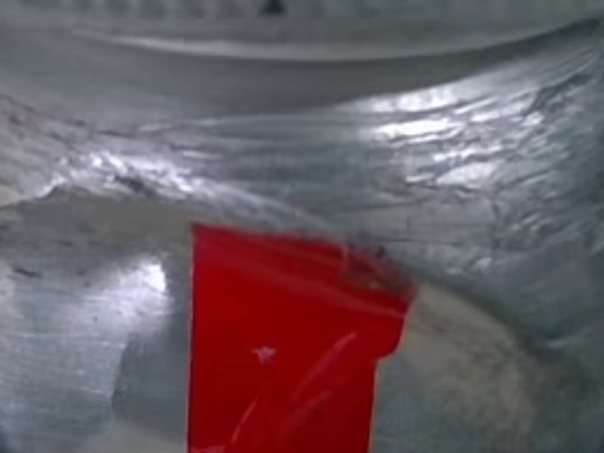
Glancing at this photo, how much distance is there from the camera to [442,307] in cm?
5.7

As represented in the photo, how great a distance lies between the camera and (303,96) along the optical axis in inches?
2.11

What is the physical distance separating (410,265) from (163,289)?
0.048ft

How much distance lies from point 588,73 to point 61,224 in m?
0.034

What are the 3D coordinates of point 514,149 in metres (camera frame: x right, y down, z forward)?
(0.012, -0.005, 0.058)

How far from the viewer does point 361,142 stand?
5.4 centimetres

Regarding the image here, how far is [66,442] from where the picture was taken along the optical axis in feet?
0.196

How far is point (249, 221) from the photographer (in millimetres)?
54

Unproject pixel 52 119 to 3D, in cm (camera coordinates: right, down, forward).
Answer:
(-1.5, -0.6, 5.4)

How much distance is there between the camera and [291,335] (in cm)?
5.5

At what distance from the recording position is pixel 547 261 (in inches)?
2.33

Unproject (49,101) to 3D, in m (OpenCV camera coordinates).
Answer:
(-0.015, -0.008, 0.054)

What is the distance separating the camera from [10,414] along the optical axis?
6.0 cm

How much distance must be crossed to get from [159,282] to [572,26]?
2.9cm

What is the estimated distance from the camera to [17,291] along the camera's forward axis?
0.185 ft

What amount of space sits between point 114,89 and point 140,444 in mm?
23

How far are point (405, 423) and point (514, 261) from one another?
12 mm
